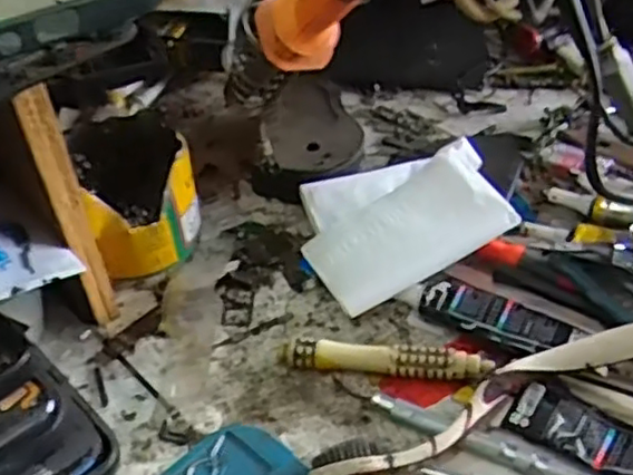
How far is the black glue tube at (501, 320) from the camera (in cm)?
34.5
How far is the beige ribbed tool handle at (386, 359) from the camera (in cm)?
33.4
